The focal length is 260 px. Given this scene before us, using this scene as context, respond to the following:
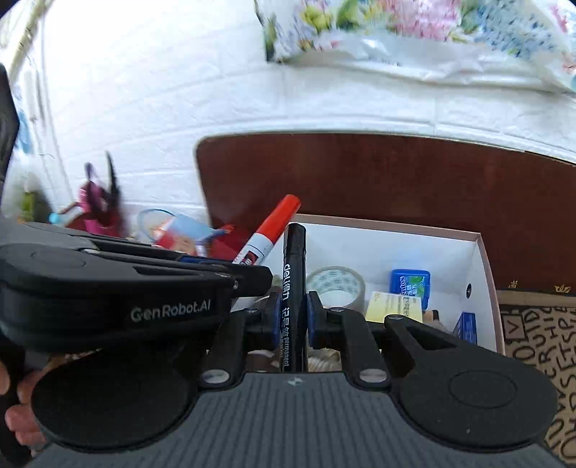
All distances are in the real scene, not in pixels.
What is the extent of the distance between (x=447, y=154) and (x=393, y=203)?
10.1 centimetres

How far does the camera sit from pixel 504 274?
0.33 meters

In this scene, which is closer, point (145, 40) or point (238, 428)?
point (238, 428)

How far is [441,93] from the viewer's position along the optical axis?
27.0cm

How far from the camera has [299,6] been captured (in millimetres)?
217

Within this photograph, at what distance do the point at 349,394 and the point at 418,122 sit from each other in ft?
1.12

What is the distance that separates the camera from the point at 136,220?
602 mm

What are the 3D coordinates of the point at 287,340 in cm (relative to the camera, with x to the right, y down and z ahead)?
(-0.3, 4.8, 11.6)

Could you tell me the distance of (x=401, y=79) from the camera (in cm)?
28.0

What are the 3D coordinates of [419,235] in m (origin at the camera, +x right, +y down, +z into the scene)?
(0.169, 0.002, 0.339)

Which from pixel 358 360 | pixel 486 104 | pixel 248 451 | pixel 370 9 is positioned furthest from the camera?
pixel 486 104

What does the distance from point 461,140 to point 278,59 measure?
0.25 meters

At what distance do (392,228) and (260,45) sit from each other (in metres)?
0.32

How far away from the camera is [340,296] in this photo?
35.1cm

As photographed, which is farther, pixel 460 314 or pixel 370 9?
pixel 460 314

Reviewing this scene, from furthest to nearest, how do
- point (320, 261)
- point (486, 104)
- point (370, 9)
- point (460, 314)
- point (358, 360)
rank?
point (320, 261) > point (460, 314) > point (486, 104) > point (370, 9) > point (358, 360)

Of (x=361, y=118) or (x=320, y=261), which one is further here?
(x=320, y=261)

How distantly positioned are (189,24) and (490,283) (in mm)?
556

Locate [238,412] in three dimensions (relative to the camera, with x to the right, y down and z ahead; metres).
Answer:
(-0.011, 0.036, 0.044)

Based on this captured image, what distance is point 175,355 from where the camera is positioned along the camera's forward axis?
2.49 inches

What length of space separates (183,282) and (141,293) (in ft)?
0.05

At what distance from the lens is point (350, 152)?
33.6cm

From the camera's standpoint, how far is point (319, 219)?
392 millimetres
